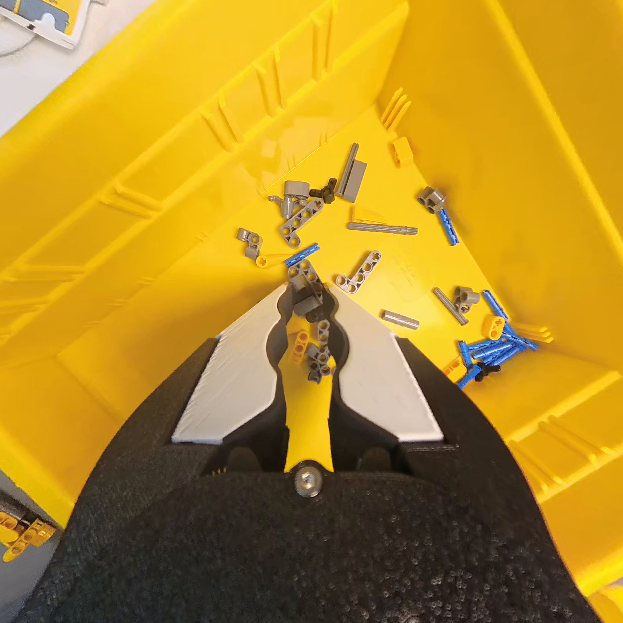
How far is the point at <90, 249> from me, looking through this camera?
It's 0.109 meters away.

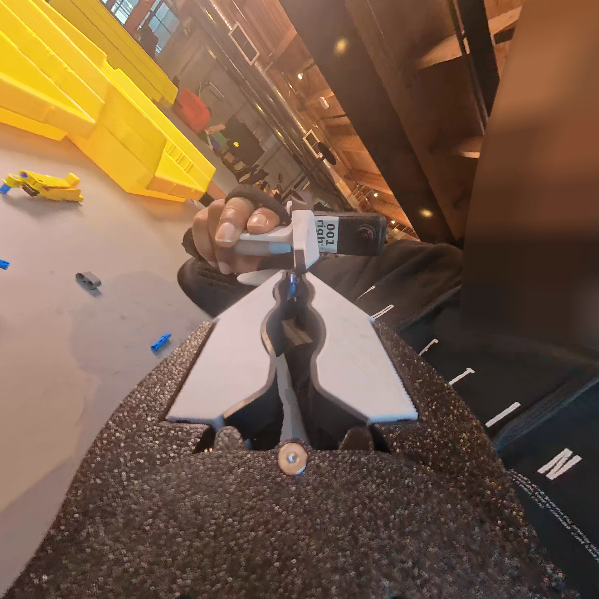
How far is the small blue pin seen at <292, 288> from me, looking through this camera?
It's 0.134 meters away.

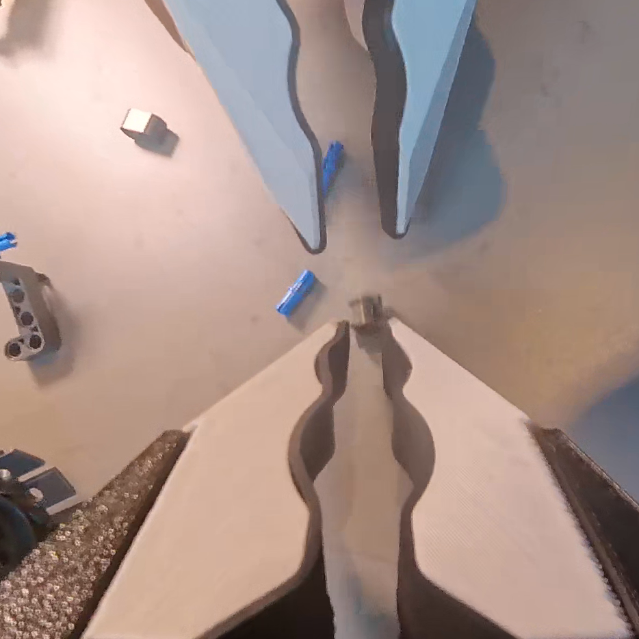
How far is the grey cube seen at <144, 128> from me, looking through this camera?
It's 0.206 meters away.

